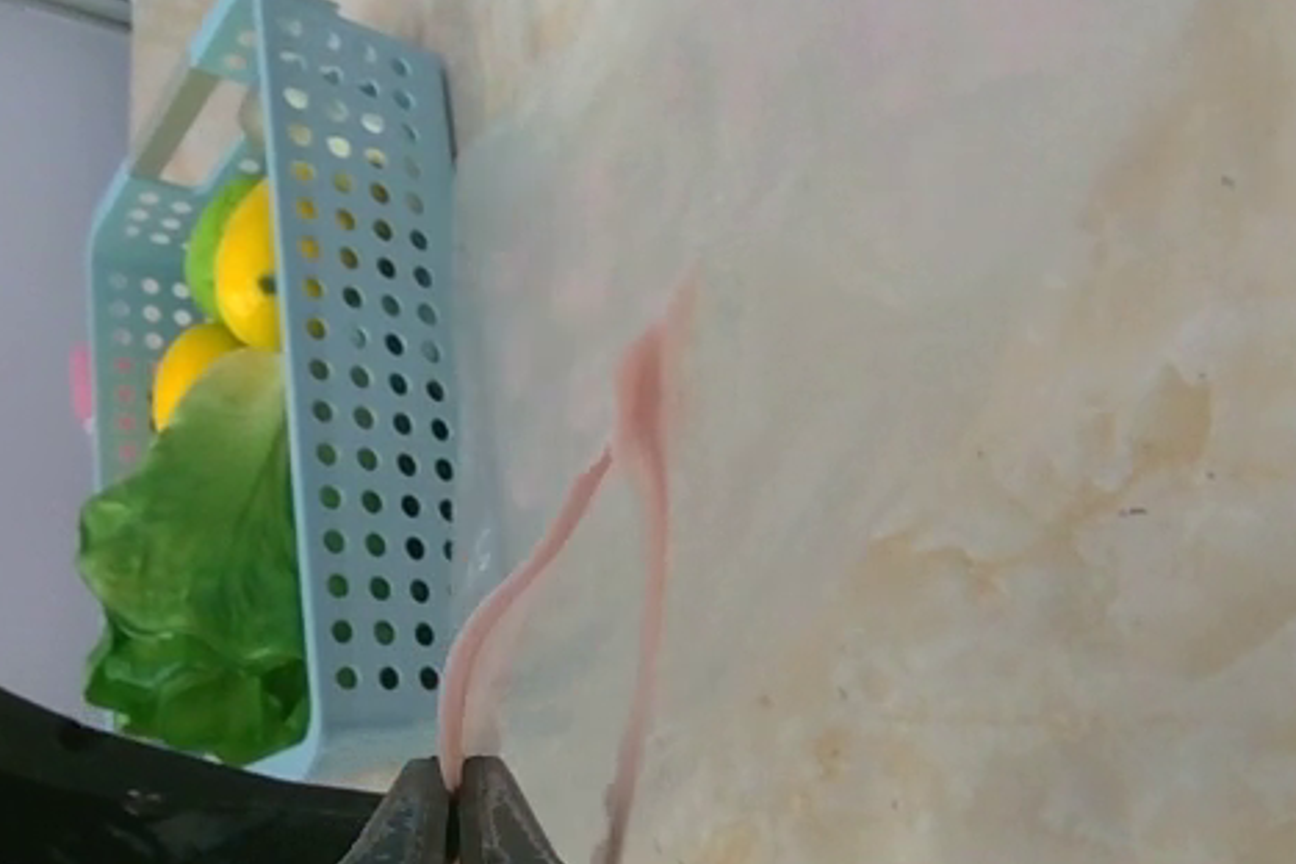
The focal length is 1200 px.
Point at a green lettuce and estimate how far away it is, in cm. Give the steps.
Pixel: (192, 577)
Edge pixels: (81, 567), (294, 553)
Apparent size = √((294 - 81)² + (567 - 553)²) = 213 px
Real size ≈ 6.7 cm
Distance from the camera = focal length × real size / apparent size = 1200 × 6.7 / 213 = 37.7 cm
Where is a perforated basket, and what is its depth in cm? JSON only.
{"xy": [347, 81], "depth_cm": 43.7}
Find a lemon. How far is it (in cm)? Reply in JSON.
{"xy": [250, 258], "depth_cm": 41.1}
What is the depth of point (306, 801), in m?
0.218
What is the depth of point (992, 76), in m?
0.273
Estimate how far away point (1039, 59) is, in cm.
26.4
